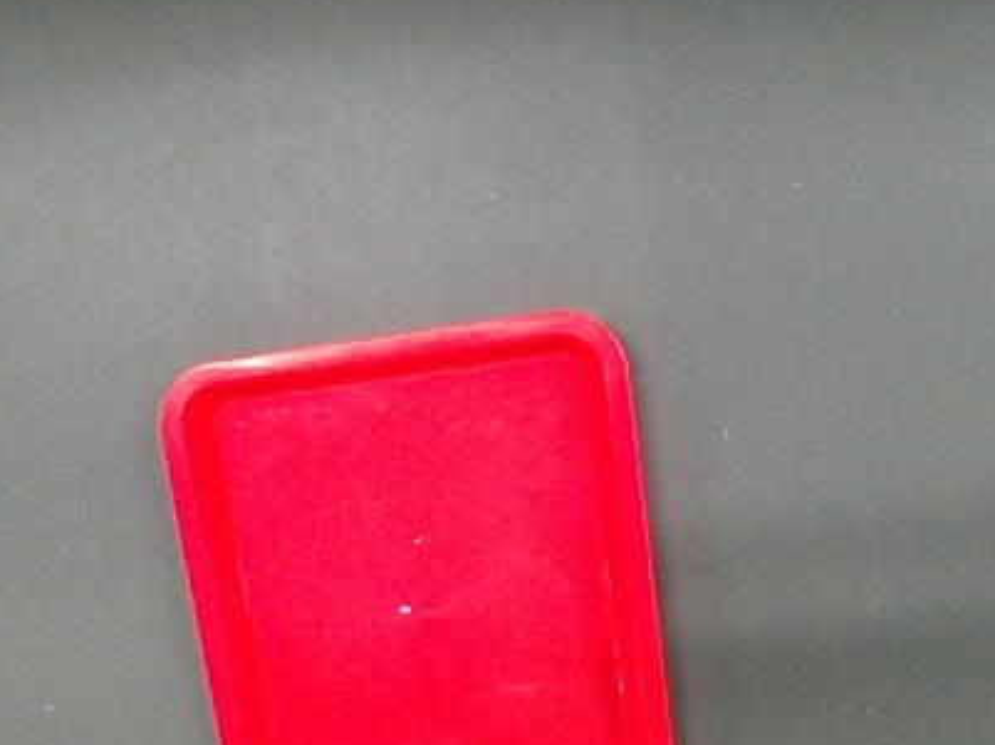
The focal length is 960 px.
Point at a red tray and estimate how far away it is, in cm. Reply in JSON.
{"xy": [414, 597], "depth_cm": 57.6}
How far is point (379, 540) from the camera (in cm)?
57.2
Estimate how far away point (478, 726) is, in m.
0.584
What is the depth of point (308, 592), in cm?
58.1
